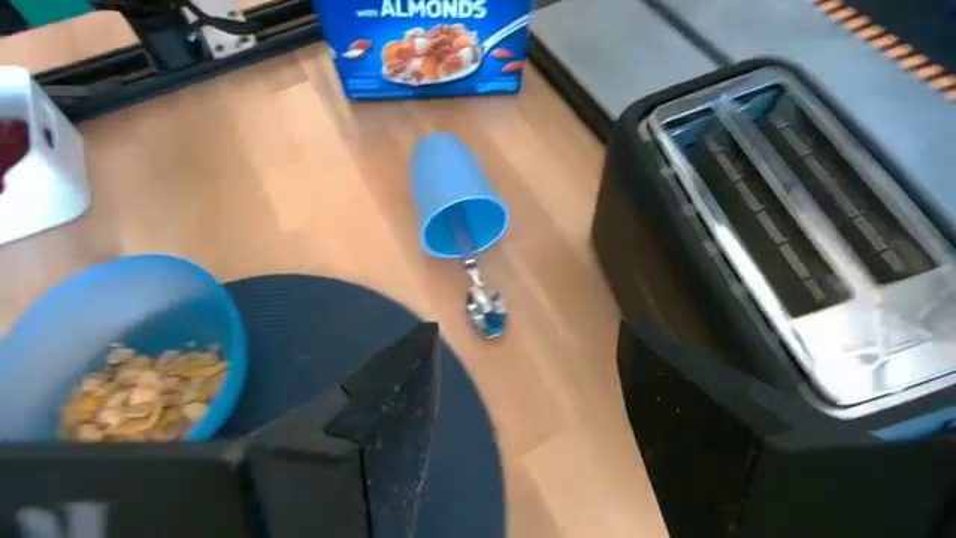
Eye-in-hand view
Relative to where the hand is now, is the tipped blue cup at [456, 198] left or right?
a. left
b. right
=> a
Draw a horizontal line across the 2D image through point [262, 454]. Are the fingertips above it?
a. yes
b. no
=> a
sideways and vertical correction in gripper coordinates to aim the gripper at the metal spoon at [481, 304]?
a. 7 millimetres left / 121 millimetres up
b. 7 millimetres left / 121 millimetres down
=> b
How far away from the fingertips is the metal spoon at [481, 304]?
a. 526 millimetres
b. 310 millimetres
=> b
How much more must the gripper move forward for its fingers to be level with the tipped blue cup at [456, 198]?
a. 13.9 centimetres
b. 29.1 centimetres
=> b
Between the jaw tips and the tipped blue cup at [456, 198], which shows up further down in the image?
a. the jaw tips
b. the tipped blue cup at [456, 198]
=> a
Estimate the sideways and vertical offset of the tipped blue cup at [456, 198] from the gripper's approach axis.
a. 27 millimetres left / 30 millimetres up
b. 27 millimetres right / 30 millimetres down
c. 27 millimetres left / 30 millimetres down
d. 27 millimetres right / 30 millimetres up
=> c
